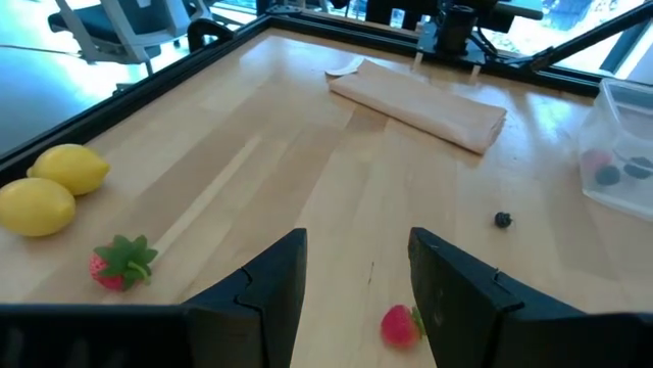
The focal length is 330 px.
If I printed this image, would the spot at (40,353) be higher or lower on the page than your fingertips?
The spot at (40,353) is lower in the image.
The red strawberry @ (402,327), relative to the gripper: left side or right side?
right
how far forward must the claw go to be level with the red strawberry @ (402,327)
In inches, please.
3.3 in along the approach axis.
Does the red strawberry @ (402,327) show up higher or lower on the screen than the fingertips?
The red strawberry @ (402,327) is lower in the camera image.
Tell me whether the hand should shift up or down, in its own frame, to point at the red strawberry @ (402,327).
Move the gripper down.
